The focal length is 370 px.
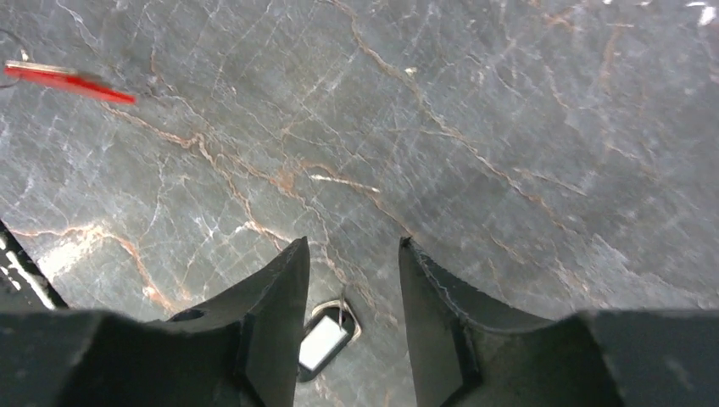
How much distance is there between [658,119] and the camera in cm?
16.3

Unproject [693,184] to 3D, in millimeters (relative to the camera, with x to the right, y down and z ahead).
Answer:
(155, -9, 167)

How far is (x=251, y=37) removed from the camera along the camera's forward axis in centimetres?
16.6

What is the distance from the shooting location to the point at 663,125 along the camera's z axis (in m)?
0.164

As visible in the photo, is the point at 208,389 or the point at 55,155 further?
the point at 55,155

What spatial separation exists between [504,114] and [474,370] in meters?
0.122

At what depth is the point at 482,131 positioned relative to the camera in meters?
0.168

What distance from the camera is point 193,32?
167 millimetres

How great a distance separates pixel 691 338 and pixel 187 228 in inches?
7.36

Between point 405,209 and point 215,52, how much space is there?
11.4 cm

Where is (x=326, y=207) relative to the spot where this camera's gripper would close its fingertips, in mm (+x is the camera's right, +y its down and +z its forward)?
(-14, -16, 27)

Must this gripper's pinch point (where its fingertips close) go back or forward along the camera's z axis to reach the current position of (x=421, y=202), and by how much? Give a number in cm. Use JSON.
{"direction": "forward", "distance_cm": 2.4}

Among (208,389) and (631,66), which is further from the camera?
(631,66)

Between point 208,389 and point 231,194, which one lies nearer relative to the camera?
point 208,389

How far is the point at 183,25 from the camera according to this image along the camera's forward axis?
166 millimetres

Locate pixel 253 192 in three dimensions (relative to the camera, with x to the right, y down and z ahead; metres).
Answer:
(-0.050, -0.006, 0.177)

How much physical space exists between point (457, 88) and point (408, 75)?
2.3 cm

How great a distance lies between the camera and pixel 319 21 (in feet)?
0.536

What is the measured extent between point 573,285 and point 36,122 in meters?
0.273

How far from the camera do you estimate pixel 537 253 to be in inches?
6.91

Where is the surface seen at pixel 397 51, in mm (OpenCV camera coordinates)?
(18, -69, 164)

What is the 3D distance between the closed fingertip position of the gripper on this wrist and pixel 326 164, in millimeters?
45

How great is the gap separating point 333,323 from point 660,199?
6.51 inches

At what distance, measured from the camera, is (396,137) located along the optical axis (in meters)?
0.170

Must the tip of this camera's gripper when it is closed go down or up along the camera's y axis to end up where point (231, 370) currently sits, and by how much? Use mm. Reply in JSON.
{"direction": "down", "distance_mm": 21}
